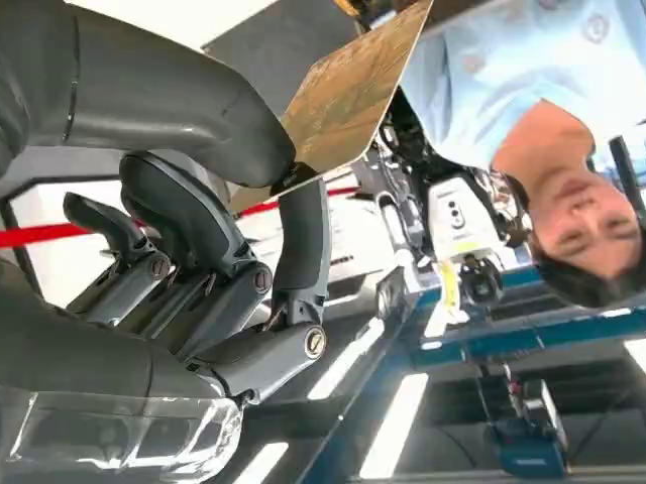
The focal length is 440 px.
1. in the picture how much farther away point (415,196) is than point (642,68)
Around 1.38 meters.
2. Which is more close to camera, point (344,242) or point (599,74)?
Point (599,74).
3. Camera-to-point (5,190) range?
Around 3.06 meters.
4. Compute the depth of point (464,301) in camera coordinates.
Around 2.20 meters.
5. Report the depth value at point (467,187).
Around 1.95 meters.
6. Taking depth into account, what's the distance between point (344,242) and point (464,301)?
Around 6.13 meters.
